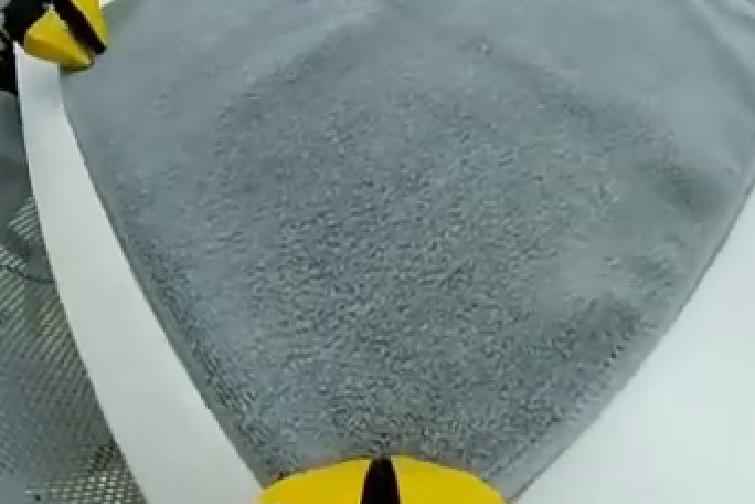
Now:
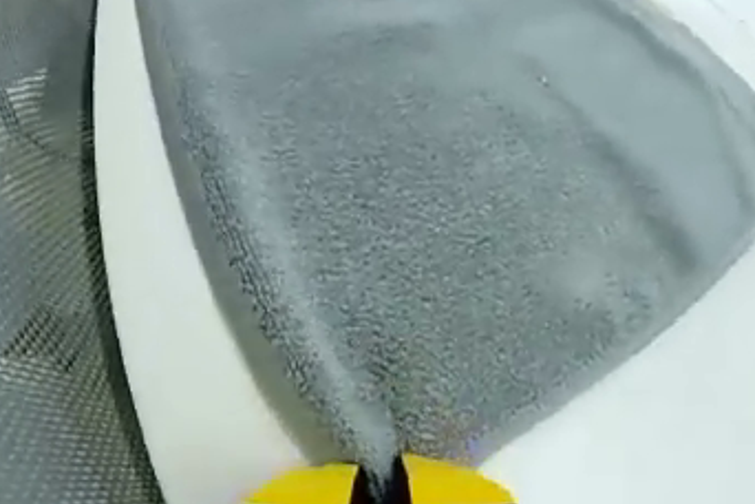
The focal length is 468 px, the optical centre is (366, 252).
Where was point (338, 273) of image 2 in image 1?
[310, 354]
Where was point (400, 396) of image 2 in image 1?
hidden
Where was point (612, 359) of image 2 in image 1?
[642, 342]
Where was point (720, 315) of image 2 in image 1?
out of view
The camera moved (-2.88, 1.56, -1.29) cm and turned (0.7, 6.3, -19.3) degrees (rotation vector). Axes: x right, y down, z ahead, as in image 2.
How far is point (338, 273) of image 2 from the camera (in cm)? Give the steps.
Match in image 1: (310, 354)
Lens distortion: small
With the camera's turn undone = (310, 354) rotated by (-0.7, -6.3, 19.3) degrees = (225, 329)
Disparity in x = 225 - 338 = -113 px
Pixels from centre = 225 - 366 = -141 px
Depth = (focal length × move right - pixels from centre × move ahead) / disparity = (468 × (-2.88) - (-141) × (-1.29)) / (-113) = (-1347.84 - 181.89) / (-113) = -1529.73 / (-113) = 13.5 cm
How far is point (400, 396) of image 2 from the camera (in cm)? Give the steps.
Match in image 1: hidden, so can't triangulate
Depth ≈ 12.9 cm
